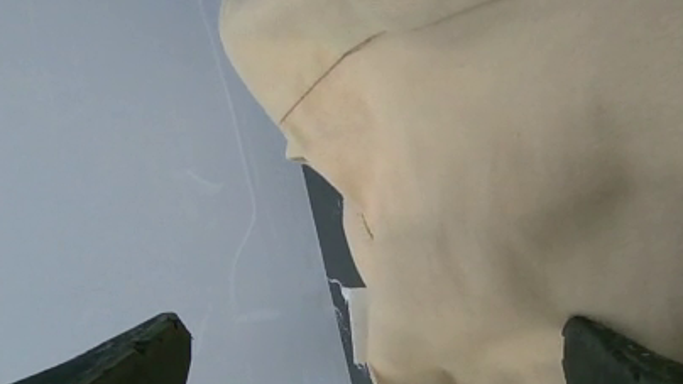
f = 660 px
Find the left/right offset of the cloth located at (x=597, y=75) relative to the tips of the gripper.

right: 3.7 cm

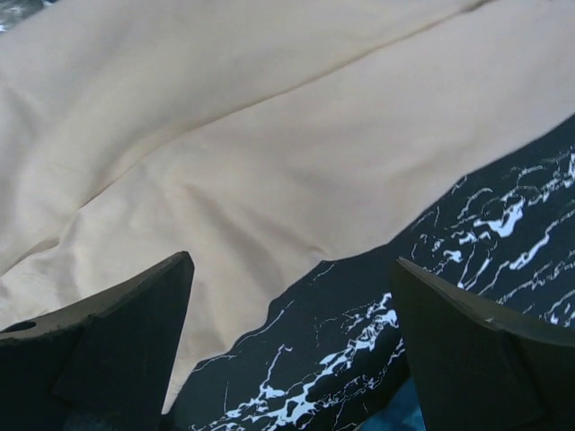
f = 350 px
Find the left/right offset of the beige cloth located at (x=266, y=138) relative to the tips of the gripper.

left: 1.4 cm

